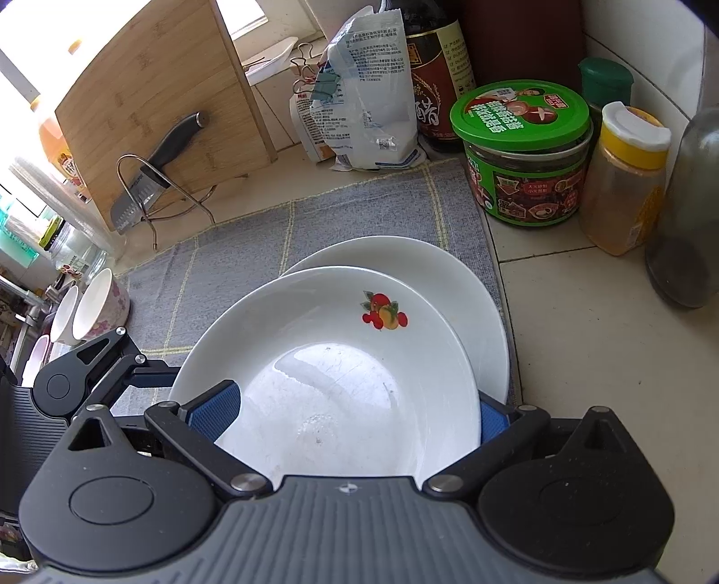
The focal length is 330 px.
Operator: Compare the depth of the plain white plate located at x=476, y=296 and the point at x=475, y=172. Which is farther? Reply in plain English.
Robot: The point at x=475, y=172, I'd say.
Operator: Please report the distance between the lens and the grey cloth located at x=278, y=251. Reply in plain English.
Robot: Estimated at 31.9 cm.
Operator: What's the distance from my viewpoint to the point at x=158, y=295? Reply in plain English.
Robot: Around 37.7 cm.
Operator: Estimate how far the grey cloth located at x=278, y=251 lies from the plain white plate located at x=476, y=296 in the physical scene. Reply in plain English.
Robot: Just about 21.0 cm.
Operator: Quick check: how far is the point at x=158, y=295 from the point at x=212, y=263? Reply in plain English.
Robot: 9.4 cm or so.
